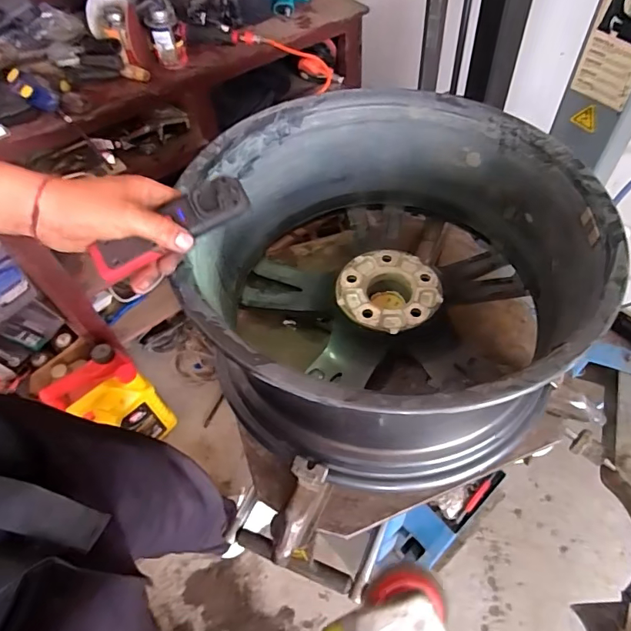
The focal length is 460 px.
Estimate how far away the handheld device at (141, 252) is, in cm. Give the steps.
Edge pixels: (96, 269), (242, 186)
Real size ≈ 16.0 cm
Size in pixels = √((242 − 96)² + (269 − 186)²) = 168 px
Depth = focal length × real size ÷ size in pixels = 460 × 16.0 ÷ 168 = 43.8 cm
